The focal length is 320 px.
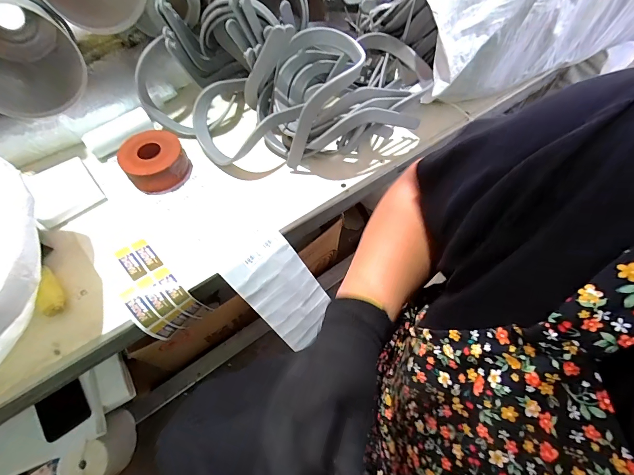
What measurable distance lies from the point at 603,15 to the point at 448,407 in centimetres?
73.8

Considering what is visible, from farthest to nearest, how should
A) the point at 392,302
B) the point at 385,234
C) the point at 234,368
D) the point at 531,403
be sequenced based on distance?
the point at 234,368
the point at 385,234
the point at 392,302
the point at 531,403

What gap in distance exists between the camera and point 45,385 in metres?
0.417

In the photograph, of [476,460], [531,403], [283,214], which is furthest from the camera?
[283,214]

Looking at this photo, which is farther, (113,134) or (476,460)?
(113,134)

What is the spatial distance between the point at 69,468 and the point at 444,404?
30.49 inches

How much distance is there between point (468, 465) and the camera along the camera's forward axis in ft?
0.649

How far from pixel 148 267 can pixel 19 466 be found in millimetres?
456

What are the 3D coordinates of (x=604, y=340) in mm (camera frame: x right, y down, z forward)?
(127, 46, 141)

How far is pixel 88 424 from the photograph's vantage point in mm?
596

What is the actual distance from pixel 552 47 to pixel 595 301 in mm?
632

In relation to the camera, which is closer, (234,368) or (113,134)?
(113,134)

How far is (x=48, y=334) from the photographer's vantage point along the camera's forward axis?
0.413 metres

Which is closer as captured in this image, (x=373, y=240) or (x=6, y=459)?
(x=373, y=240)

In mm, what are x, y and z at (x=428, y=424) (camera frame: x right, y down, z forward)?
(78, 132, 225)

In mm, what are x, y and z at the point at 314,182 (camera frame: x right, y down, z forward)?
(-5, -96, 554)

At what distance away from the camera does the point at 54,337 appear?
1.354 ft

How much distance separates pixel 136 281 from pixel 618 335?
1.596 ft

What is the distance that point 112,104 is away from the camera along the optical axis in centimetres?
58.3

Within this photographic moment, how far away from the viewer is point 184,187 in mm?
544

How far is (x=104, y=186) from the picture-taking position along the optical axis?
1.774ft

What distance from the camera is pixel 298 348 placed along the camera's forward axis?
0.554 meters

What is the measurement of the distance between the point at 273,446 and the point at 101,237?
1.402 ft
